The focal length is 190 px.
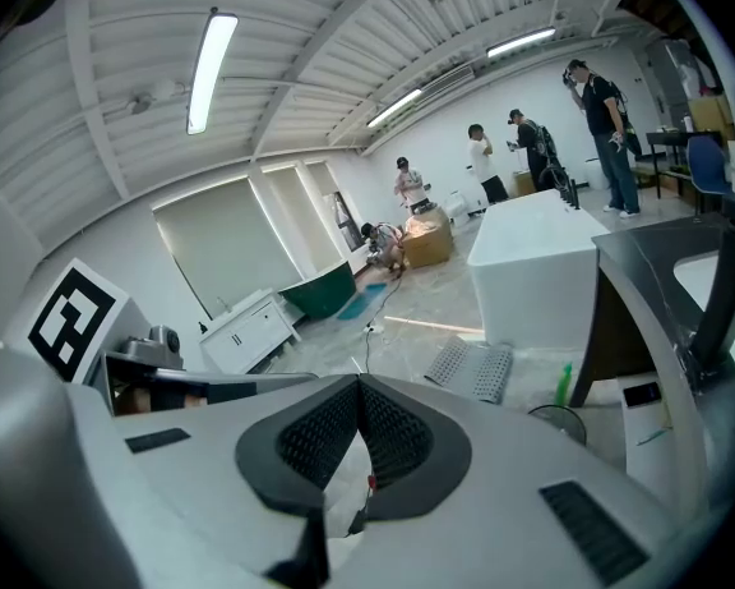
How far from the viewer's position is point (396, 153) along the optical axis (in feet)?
13.138

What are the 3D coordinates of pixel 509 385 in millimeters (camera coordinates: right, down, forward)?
(735, 476, 834)

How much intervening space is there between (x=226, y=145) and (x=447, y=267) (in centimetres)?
357.3

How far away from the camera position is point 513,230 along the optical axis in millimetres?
1088

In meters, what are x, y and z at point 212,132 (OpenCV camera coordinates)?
(-1.962, -2.034, 1.533)

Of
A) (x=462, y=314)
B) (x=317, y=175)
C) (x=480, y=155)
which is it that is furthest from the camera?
(x=317, y=175)

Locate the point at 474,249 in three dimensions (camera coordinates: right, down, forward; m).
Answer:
(0.645, -0.262, 1.067)

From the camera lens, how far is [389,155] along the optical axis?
161.15 inches

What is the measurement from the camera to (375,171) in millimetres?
4563

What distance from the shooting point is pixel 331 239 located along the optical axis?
3713 mm

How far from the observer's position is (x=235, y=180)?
2.383 meters

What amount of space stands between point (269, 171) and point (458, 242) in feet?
11.499

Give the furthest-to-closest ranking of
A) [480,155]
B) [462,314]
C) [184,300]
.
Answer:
[480,155] → [184,300] → [462,314]

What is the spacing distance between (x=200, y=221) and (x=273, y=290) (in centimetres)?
150.8

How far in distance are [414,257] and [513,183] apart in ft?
8.590

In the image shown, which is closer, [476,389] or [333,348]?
[476,389]

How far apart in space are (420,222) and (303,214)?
6.955ft

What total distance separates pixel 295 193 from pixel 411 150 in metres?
2.891

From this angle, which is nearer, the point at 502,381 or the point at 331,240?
the point at 502,381

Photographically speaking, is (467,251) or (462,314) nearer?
(462,314)

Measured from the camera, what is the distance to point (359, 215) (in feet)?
13.906

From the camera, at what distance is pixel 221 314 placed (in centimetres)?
224.8

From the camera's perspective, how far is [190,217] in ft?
6.458
